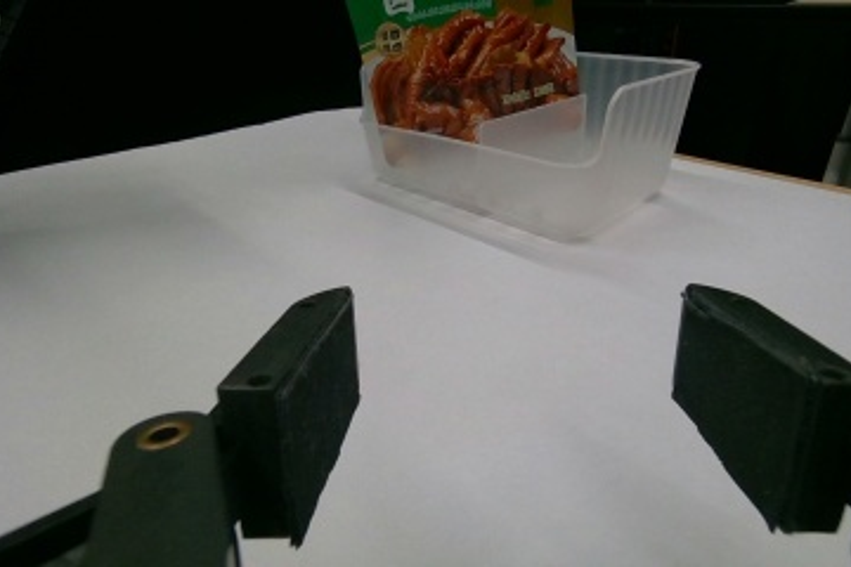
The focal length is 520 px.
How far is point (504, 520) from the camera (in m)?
0.163
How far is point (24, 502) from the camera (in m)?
0.175
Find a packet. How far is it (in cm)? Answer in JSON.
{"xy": [473, 60], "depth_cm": 37.2}
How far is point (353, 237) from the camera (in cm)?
34.6
